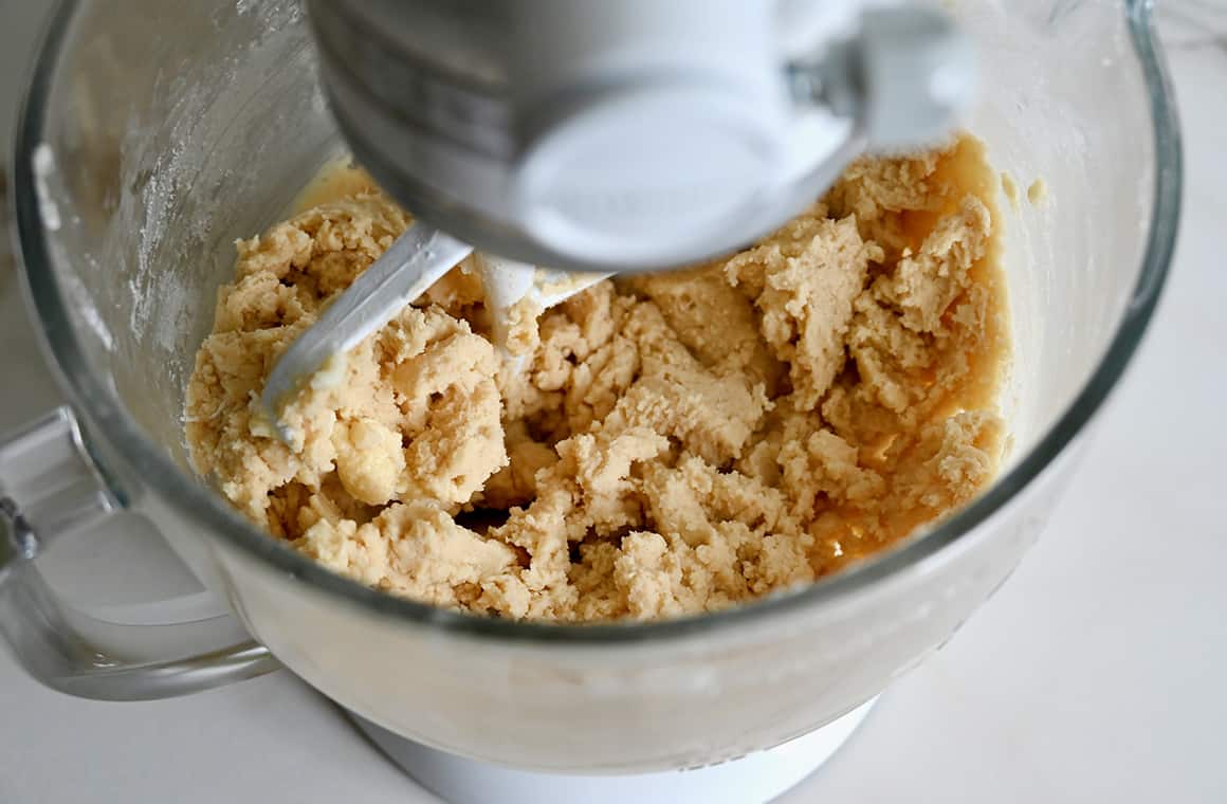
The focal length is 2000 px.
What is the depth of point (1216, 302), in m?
0.517
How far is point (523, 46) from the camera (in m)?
0.302
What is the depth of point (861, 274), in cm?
45.8
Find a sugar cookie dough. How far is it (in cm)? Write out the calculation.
Pixel: (628, 407)
Edges: (193, 457), (1003, 359)
Apparent span = √((1003 − 193)² + (457 − 359)²) = 816 px
Real span ≈ 18.0 cm
Depth = focal length × real span ÷ apparent span = 2000 × 18.0 ÷ 816 = 44.1 cm
